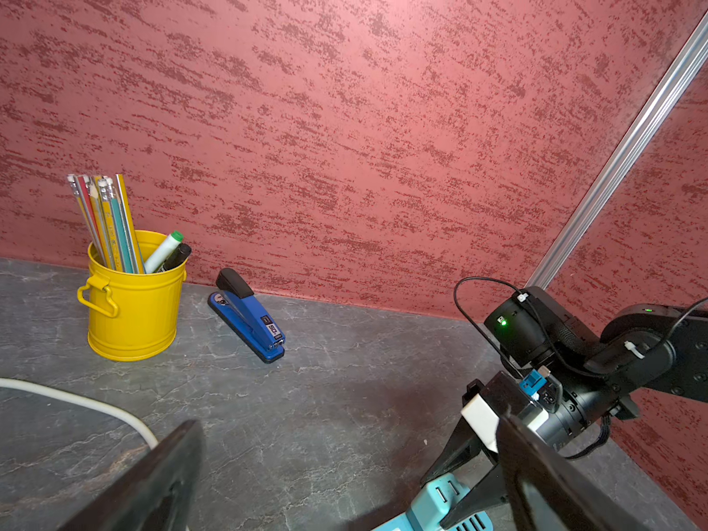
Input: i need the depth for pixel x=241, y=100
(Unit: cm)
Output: 41.3 cm or so.
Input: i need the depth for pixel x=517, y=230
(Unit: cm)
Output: 71.3 cm or so.
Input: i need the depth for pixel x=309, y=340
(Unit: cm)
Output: 49.3 cm or so.
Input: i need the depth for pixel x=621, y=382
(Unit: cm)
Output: 26.5 cm or so.
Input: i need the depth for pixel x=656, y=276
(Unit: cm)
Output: 62.3 cm or so.
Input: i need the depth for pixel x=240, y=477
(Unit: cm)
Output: 29.3 cm or so.
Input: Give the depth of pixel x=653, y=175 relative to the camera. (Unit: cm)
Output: Looks like 64.9 cm.
